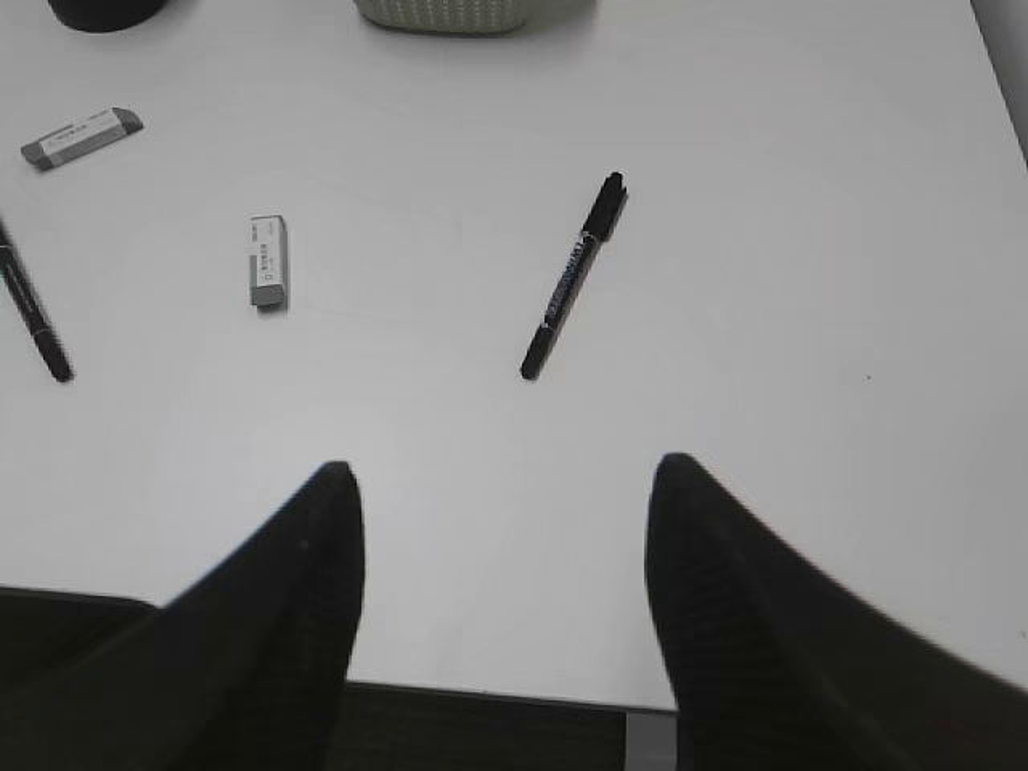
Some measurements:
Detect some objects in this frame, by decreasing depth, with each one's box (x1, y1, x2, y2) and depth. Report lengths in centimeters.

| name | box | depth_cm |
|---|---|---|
| black marker pen | [520, 172, 626, 381] | 41.4 |
| small grey box | [249, 215, 288, 308] | 40.2 |
| black marker pen | [0, 225, 72, 382] | 39.4 |

